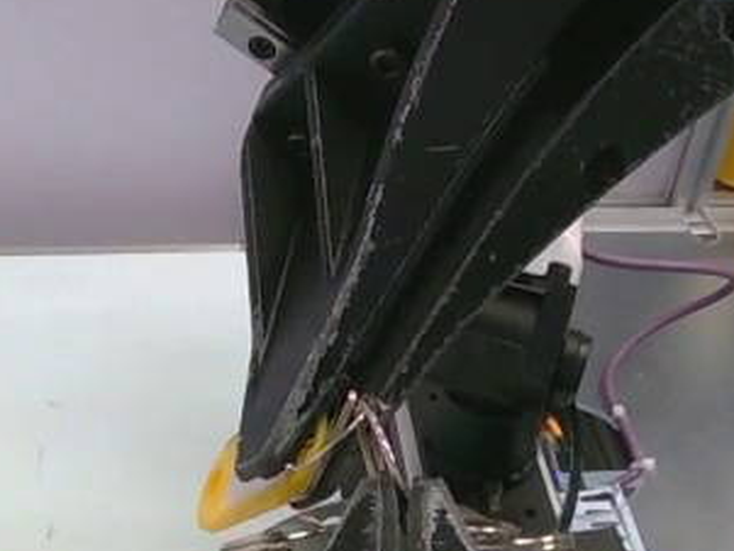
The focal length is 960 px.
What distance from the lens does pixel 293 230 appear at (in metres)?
0.190

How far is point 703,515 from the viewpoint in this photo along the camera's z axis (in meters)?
0.557

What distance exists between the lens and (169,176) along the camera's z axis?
0.791 metres

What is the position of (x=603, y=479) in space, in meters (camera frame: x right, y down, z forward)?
(0.146, 0.125, 0.571)

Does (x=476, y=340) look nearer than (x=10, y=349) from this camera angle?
Yes

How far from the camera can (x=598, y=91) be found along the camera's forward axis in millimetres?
157

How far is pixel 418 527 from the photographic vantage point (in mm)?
118

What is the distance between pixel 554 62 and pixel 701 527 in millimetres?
463

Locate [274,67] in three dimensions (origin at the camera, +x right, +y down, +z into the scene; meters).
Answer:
(-0.019, -0.043, 0.206)

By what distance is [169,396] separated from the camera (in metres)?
0.619

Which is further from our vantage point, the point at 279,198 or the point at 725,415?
the point at 725,415

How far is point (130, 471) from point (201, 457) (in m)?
0.042

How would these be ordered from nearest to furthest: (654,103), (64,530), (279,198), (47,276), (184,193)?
(654,103)
(279,198)
(64,530)
(47,276)
(184,193)

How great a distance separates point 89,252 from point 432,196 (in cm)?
63.8

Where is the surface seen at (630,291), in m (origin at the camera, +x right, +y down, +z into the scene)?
(0.208, 0.013, 0.745)

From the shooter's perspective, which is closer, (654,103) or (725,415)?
(654,103)

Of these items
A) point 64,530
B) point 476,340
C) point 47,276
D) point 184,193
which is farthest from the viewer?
point 184,193

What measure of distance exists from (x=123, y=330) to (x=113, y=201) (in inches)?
6.37

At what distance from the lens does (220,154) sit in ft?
2.580

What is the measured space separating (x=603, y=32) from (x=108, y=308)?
0.582 m

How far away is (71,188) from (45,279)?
10.0 centimetres

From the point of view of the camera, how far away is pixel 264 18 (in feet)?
0.661

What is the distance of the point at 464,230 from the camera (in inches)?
6.39
